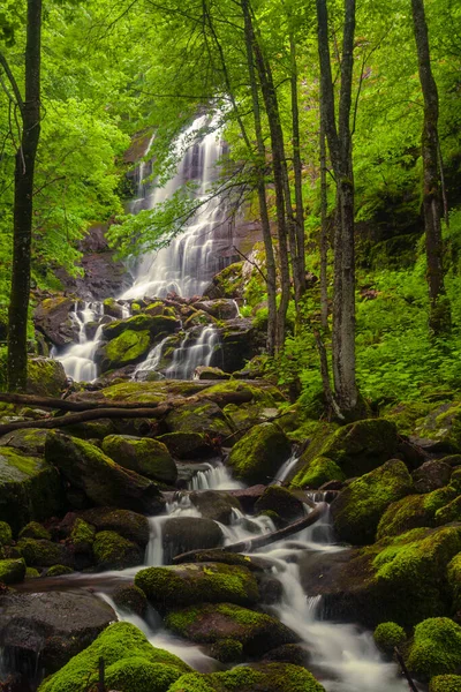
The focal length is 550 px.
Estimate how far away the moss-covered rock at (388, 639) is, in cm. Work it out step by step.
Edge pixels: (373, 637), (407, 637)
Physical span ~ 27.8 cm
Span in pixels = 407 - 373 = 34 px
Distance from the camera = focal length * physical span / span in pixels = 550 * 27.8 / 34 = 449.7 cm
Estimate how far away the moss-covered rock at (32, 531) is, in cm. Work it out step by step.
Edge pixels: (19, 534), (51, 536)
Physical span ~ 36.6 cm
Span in pixels = sqrt((51 - 19)**2 + (536 - 534)**2) = 32 px
Distance from the camera = focal length * physical span / span in pixels = 550 * 36.6 / 32 = 629.1 cm
